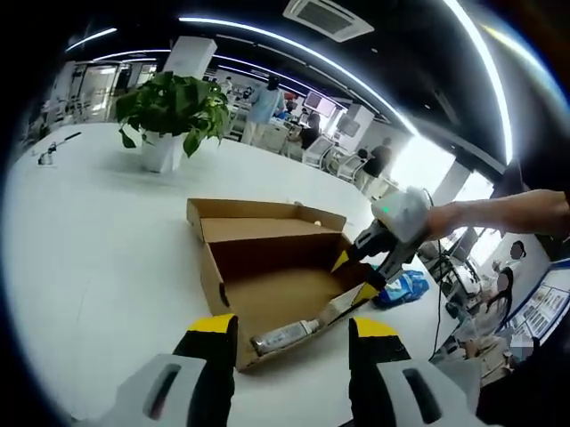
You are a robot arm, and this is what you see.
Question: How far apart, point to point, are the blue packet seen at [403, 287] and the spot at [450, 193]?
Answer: 421.0 centimeters

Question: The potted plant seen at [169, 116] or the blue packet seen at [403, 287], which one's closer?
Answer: The potted plant

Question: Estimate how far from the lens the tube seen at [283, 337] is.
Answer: 22.5 centimeters

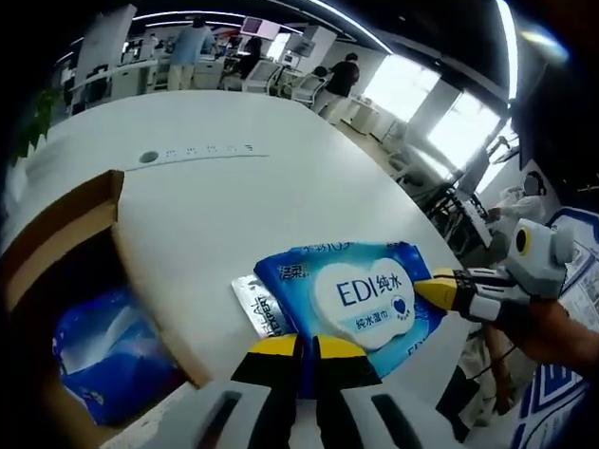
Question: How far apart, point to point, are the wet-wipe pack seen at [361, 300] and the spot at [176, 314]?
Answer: 17.1 centimeters

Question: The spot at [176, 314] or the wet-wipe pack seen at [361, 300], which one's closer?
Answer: The wet-wipe pack seen at [361, 300]

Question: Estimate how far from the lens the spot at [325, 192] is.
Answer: 38.9 centimeters

